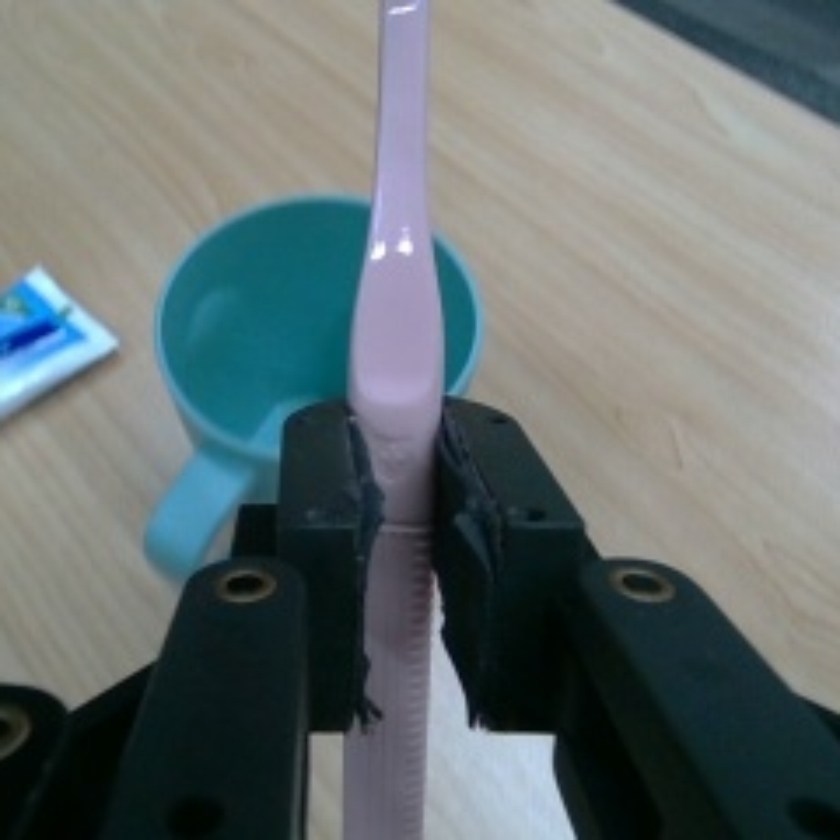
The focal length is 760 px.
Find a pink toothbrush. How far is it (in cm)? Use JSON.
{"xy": [393, 316], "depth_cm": 9.0}
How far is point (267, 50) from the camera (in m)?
0.419
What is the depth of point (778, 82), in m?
1.297
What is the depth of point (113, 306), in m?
0.332
